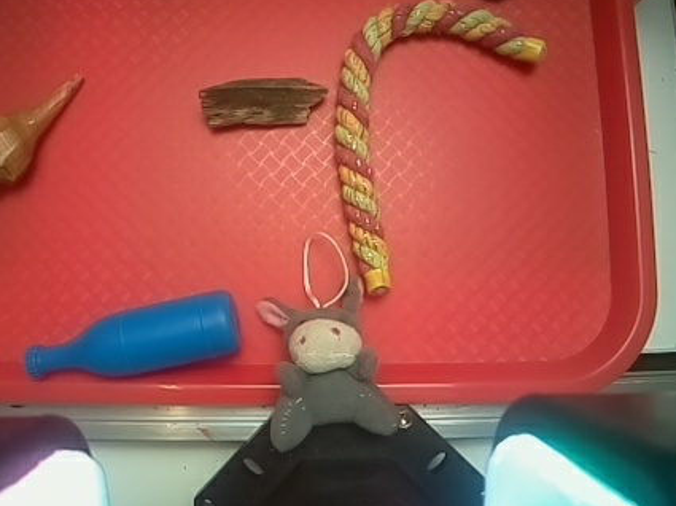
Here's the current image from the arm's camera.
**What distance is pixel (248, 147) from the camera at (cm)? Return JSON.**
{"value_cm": 28.1}

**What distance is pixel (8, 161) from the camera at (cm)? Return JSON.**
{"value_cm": 25.1}

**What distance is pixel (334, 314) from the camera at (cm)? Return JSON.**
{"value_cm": 26.7}

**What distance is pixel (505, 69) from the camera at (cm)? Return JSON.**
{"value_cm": 29.6}

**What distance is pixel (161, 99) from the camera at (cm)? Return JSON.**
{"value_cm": 27.9}

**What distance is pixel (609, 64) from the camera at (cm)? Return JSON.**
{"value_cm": 29.7}

